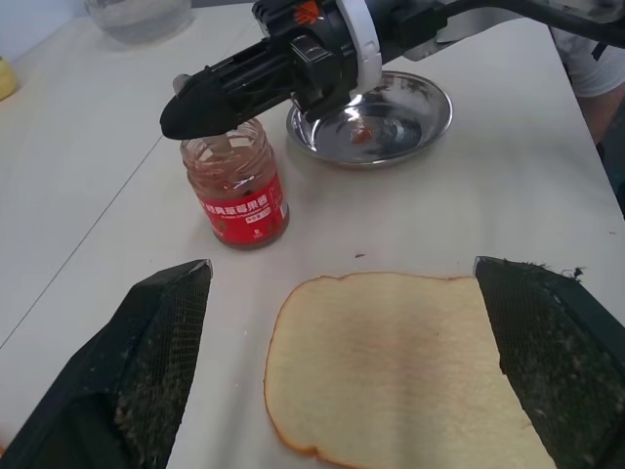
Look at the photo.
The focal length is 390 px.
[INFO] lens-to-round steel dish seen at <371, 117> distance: 357mm
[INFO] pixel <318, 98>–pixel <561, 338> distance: 162mm
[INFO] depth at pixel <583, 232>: 252mm
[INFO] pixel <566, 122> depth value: 321mm
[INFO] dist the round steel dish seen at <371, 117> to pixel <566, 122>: 164mm
